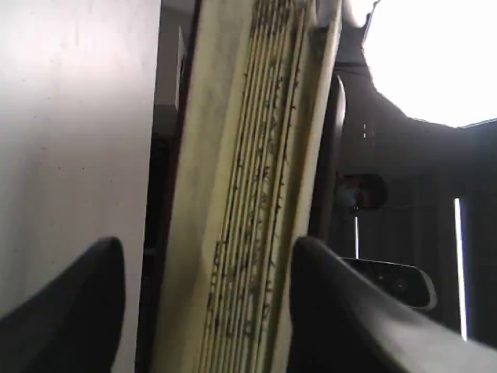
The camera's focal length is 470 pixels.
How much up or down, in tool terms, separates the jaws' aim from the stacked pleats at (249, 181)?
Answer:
Up 0.7 cm
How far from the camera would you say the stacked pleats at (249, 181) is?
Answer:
16.0 cm
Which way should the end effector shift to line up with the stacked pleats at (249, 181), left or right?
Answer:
Right
